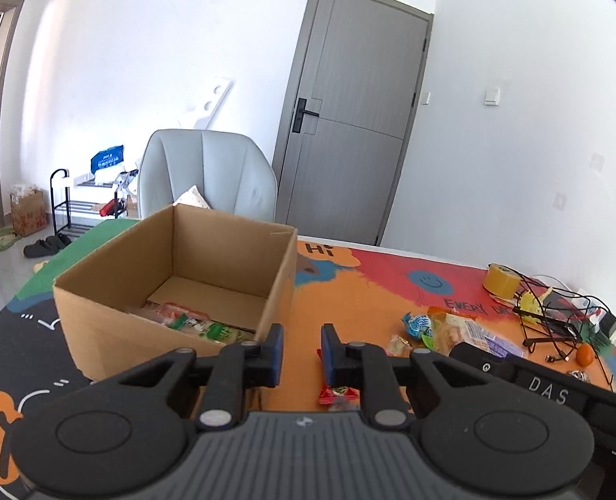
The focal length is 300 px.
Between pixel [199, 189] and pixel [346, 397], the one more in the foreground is pixel [346, 397].
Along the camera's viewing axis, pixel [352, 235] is 211cm out.
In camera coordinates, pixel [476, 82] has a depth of 112cm.
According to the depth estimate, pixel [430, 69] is 156cm from the camera.
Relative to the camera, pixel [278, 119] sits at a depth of 172cm.
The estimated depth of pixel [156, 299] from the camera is 30cm.
